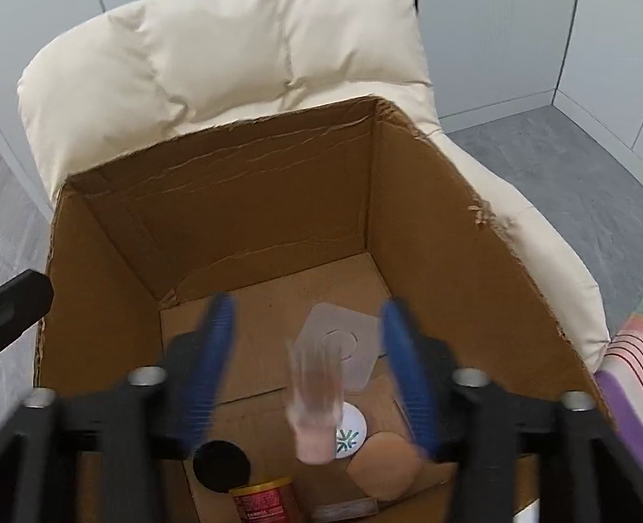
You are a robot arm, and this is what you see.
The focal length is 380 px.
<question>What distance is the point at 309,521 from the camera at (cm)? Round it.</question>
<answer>29 centimetres</answer>
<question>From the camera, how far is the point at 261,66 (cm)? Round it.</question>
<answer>41 centimetres</answer>
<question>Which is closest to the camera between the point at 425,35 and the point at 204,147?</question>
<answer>the point at 204,147</answer>
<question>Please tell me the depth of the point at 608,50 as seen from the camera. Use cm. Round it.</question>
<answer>90 centimetres</answer>
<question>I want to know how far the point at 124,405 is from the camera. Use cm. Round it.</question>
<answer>7 centimetres</answer>
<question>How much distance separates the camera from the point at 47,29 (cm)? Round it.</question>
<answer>53 centimetres</answer>
